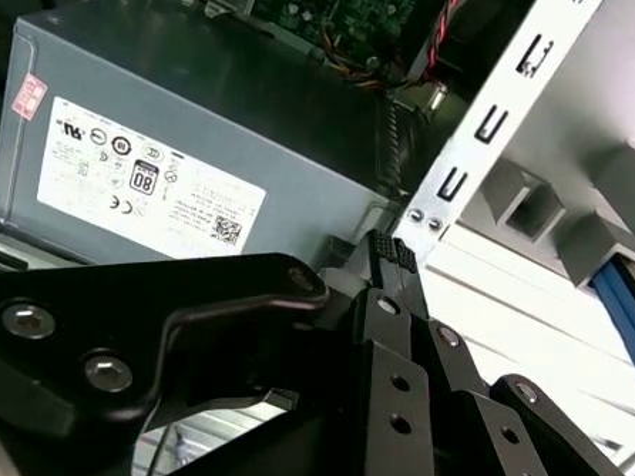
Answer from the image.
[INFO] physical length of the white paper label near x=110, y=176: 3 in
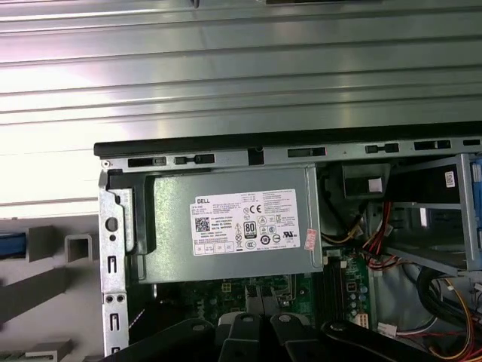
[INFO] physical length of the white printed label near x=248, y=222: 3 in
